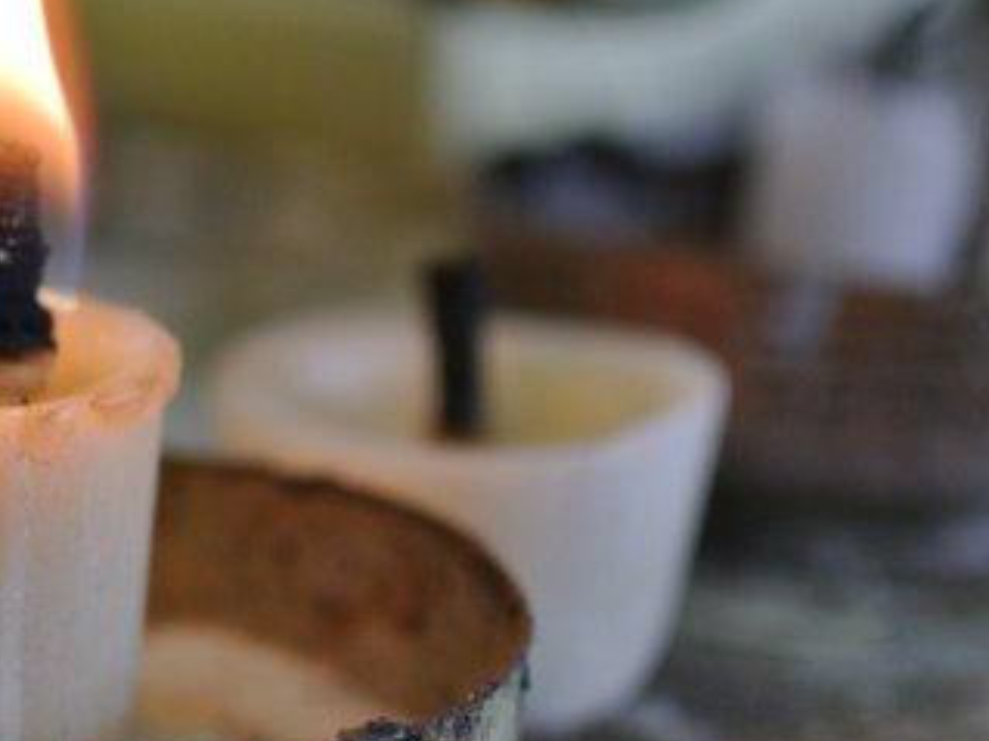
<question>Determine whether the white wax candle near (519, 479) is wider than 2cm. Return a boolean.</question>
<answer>True</answer>
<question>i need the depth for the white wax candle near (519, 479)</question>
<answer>Approx. 33.5cm</answer>
